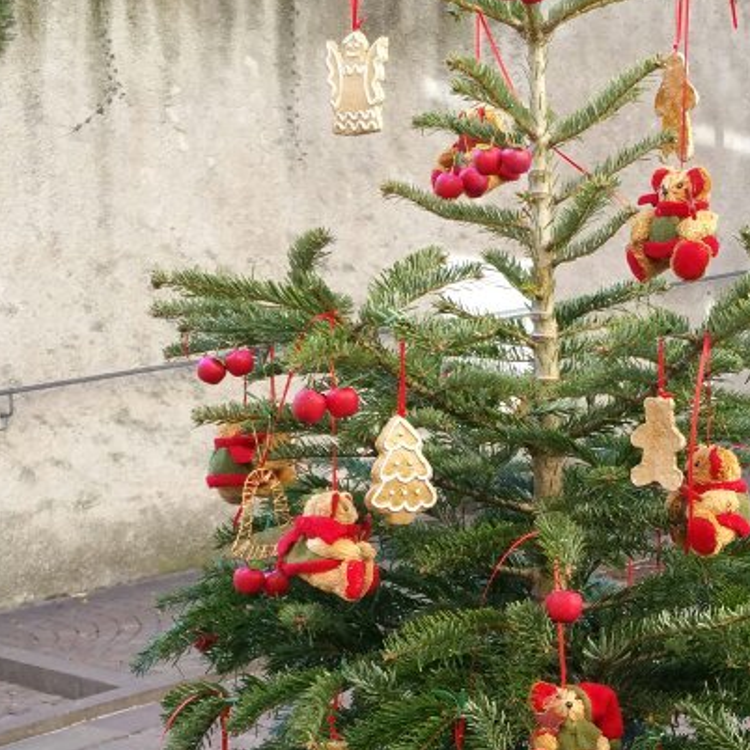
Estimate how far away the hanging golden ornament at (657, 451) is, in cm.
241.0
